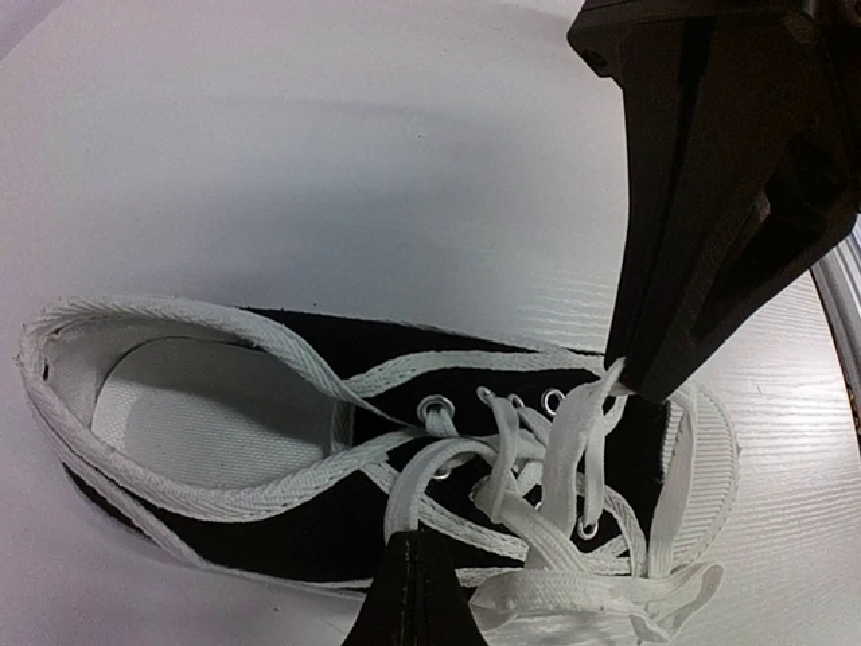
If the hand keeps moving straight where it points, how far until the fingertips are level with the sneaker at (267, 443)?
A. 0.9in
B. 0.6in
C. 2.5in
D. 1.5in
D
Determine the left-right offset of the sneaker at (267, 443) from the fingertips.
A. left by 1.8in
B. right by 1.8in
A
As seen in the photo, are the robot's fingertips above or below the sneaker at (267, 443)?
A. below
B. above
A
